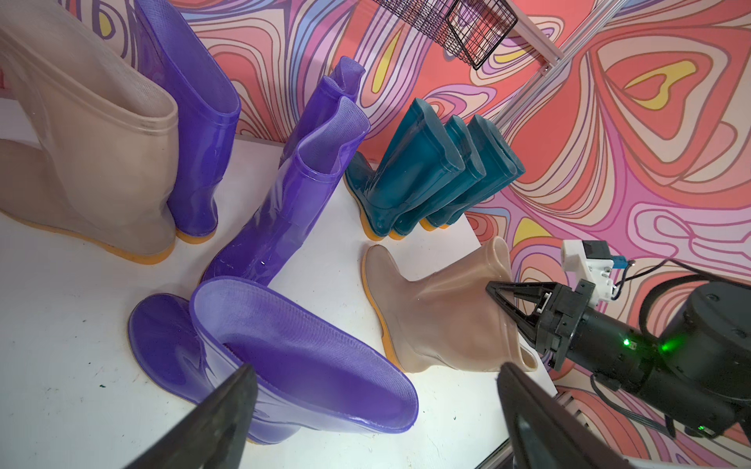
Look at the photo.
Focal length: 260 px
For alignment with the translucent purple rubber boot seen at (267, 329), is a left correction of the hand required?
Yep
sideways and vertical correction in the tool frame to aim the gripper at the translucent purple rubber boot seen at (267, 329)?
Shift 9.1 cm to the left and 7.9 cm down.
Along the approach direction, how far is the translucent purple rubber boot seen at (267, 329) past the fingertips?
9.8 cm more.
